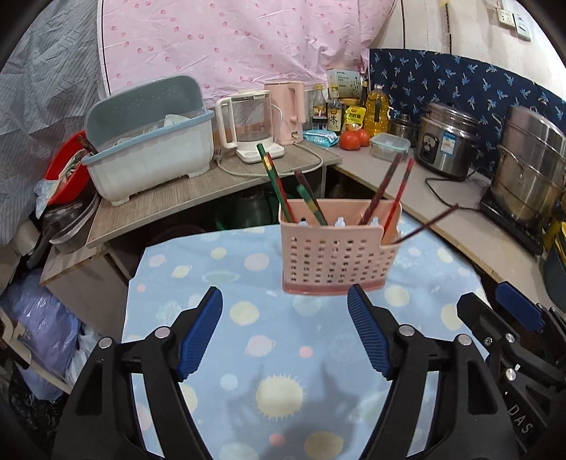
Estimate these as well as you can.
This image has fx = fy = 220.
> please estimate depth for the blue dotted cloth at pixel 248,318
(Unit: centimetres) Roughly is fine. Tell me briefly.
Somewhere near 32 cm.
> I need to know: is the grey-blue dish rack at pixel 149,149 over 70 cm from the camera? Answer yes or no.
No
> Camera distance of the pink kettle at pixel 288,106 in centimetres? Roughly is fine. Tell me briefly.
It's about 68 cm away.
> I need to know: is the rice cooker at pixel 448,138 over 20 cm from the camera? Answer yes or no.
Yes
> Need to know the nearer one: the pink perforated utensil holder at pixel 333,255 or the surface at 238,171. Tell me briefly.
The pink perforated utensil holder at pixel 333,255 is closer.
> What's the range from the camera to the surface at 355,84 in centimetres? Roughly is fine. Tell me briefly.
About 96 cm.
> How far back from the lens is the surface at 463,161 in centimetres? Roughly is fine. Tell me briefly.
55 cm, roughly.
